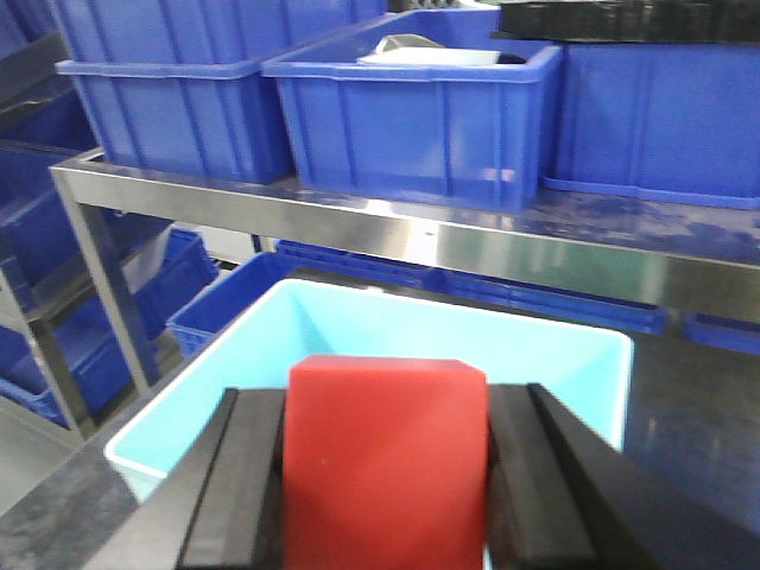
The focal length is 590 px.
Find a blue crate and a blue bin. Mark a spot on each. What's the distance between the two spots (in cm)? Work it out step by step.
Blue crate: pixel (660, 121), depth ≈ 67.0 cm
Blue bin: pixel (103, 30), depth ≈ 82.3 cm
Gap in the image plane ≈ 72.1 cm
Depth gap = 82.3 − 67.0 = 15.3 cm
Distance = √(gap in the image plane² + depth gap²) = √(72.1² + 15.3²) = 73.7 cm
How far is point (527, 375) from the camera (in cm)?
50.3
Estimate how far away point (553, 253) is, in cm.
61.3
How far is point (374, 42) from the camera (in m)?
0.90
